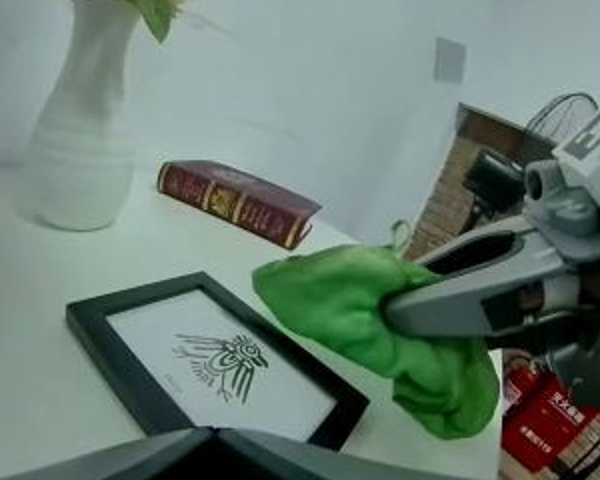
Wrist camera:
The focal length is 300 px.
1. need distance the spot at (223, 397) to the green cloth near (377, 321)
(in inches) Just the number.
4.0
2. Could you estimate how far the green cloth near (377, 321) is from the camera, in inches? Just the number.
7.2
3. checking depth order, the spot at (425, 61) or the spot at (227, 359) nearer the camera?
spot at (227, 359)
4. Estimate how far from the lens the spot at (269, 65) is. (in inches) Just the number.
24.8
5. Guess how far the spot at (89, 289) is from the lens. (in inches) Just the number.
6.4
